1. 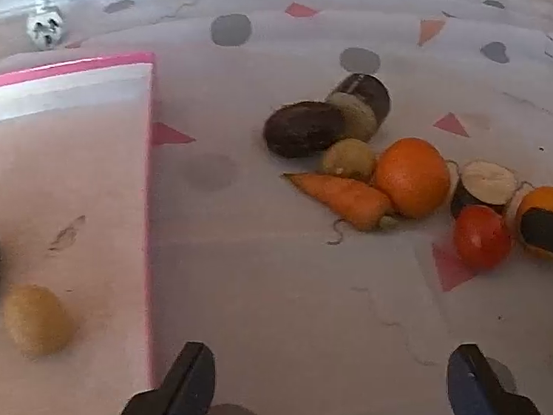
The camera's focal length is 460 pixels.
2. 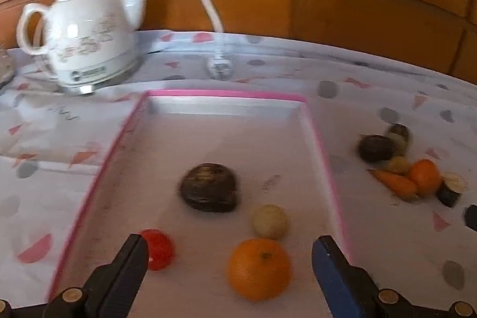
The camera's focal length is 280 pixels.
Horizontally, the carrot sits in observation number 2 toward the right.
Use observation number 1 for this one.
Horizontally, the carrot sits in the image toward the right.
